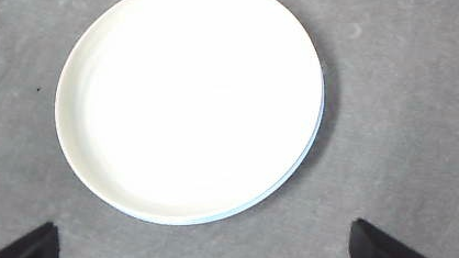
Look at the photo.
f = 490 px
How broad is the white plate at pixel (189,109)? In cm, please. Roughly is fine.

20

